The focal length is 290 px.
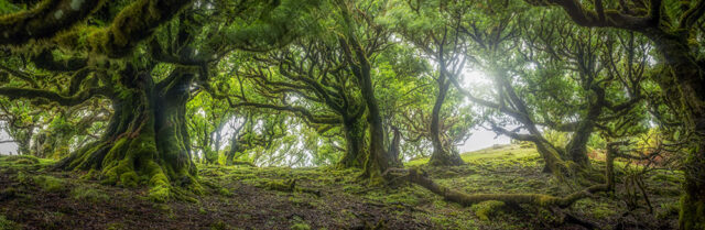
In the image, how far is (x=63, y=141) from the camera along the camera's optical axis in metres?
17.1

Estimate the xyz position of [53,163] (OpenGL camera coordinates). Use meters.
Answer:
(-10.15, -1.65, -9.77)

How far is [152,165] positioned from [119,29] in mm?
5888

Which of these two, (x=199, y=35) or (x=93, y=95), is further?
(x=93, y=95)

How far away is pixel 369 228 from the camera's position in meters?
6.38

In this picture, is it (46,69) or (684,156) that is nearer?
(684,156)

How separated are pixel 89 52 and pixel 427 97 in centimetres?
1677

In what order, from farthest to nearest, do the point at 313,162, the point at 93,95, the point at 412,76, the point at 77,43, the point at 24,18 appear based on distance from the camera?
the point at 313,162, the point at 412,76, the point at 93,95, the point at 77,43, the point at 24,18

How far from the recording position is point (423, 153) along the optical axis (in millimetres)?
30094

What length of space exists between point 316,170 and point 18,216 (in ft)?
44.5

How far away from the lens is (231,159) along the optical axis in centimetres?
2231

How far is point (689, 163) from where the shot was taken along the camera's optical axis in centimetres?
475

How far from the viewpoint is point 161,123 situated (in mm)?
9492

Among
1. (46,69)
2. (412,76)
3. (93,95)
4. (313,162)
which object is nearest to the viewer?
(46,69)

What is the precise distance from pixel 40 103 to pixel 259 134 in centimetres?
1358

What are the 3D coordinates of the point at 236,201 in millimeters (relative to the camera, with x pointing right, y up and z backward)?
(-3098, -2319, -7672)

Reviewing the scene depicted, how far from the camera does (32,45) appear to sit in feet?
10.00

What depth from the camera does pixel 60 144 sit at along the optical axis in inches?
677

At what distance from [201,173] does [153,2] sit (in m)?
11.3

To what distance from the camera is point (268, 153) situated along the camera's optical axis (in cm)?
2883

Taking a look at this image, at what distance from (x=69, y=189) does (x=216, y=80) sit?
762 cm

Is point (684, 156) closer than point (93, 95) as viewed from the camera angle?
Yes

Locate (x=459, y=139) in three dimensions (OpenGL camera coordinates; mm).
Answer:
(9736, -2197, -26094)
